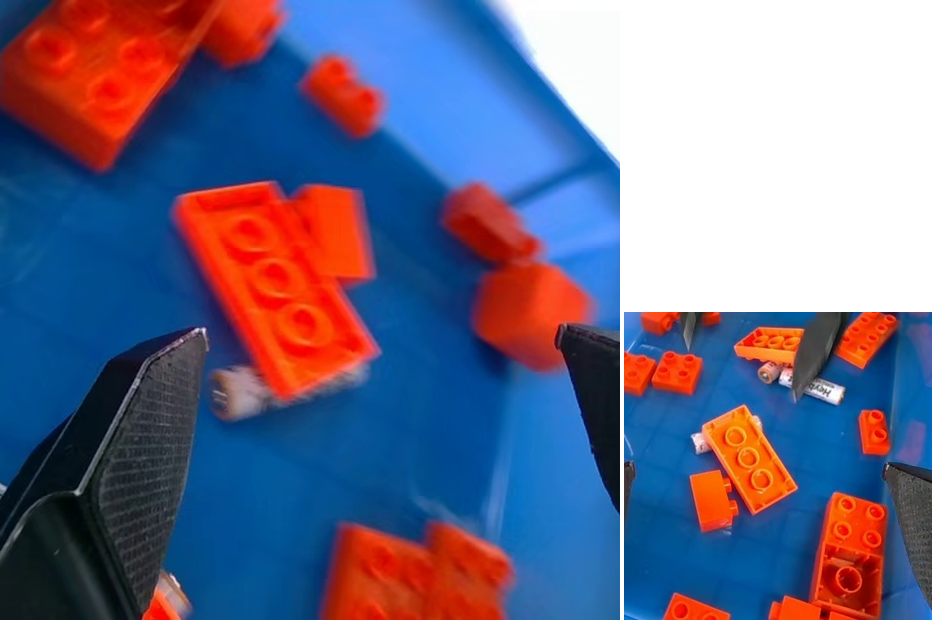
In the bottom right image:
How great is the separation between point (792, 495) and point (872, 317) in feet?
0.559

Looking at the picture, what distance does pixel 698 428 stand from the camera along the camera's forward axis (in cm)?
24.0

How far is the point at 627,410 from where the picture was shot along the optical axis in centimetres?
24.0

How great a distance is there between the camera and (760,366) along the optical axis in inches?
10.75

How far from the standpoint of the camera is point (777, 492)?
0.211 meters

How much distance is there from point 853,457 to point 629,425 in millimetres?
149

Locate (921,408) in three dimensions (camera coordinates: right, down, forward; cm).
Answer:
(7.9, -3.2, 21.2)

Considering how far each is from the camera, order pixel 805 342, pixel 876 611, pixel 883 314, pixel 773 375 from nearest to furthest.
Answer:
pixel 876 611
pixel 805 342
pixel 773 375
pixel 883 314

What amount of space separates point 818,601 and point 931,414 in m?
0.109

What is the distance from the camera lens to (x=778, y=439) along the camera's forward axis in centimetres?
24.3

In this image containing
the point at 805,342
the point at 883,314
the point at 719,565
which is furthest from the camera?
the point at 883,314

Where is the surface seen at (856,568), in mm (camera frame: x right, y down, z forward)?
(38, 51, 191)

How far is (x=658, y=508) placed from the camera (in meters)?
0.208

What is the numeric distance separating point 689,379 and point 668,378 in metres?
0.015

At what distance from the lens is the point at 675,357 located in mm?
254

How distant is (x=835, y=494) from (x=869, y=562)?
3.8 cm

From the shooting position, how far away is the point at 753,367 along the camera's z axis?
10.71 inches

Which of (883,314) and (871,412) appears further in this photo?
(883,314)

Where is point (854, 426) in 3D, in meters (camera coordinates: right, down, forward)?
(0.050, -0.027, 0.254)

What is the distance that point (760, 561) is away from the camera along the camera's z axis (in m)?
0.201

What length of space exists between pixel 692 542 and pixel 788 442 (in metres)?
0.090

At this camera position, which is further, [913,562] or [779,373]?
[779,373]

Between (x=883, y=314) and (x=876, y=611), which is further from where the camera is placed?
(x=883, y=314)
